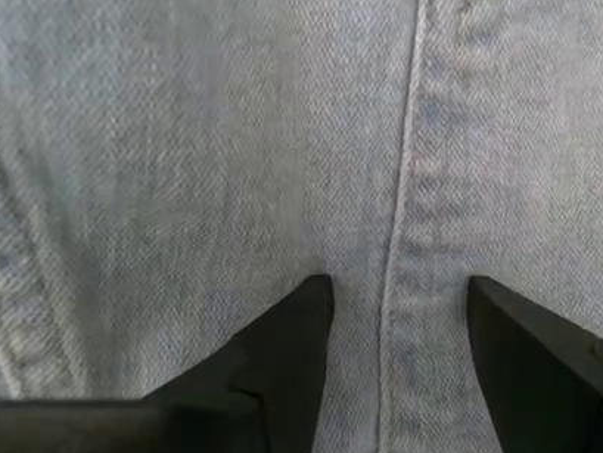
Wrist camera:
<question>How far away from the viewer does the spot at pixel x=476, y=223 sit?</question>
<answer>The camera is 10.4 cm from the spot at pixel x=476, y=223.</answer>
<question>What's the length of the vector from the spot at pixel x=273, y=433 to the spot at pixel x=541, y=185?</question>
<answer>Around 8.0 cm.</answer>
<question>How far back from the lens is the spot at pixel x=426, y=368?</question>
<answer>Looks like 11.0 cm.</answer>
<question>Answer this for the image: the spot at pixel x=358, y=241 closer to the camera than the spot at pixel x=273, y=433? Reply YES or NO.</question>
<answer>NO</answer>
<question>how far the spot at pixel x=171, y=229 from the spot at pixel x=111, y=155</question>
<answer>Roughly 1.8 cm.</answer>
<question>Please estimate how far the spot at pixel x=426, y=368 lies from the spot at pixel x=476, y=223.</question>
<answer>3.6 cm</answer>
